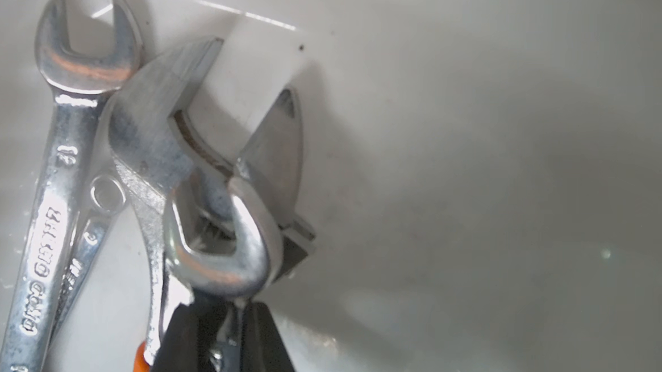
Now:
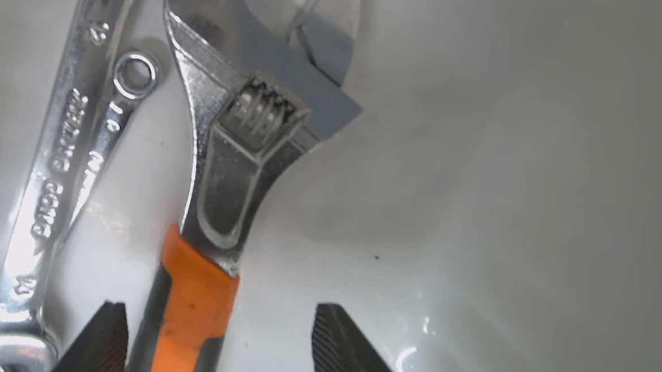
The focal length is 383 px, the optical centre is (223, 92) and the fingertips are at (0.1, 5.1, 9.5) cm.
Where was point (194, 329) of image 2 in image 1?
out of view
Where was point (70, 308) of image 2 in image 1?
out of view
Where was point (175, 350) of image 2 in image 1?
out of view
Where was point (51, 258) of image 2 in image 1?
[42, 349]
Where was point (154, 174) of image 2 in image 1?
[135, 279]
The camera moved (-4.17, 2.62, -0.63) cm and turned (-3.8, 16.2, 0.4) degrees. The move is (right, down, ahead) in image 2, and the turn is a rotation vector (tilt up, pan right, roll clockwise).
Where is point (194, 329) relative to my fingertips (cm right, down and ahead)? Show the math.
Same point in image 1: out of view, so can't triangulate
Depth by eye ≈ 10.9 cm
Right of the camera ≈ -0.8 cm
Down from the camera ≈ 6.3 cm
Offset = (right, down, depth) − fingertips = (-0.8, 6.3, 10.9) − (0.1, 5.1, 9.5) = (-0.9, 1.2, 1.4) cm
If I closed now, would that point be between the fingertips? maybe
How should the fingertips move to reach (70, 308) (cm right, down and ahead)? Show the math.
Same point in image 1: out of view, so can't triangulate
Depth by eye ≈ 12.8 cm
Right of the camera ≈ -5.1 cm
Down from the camera ≈ 6.7 cm
Offset = (right, down, depth) − fingertips = (-5.1, 6.7, 12.8) − (0.1, 5.1, 9.5) = (-5.2, 1.6, 3.3) cm
If I closed now, would that point be between the fingertips? no
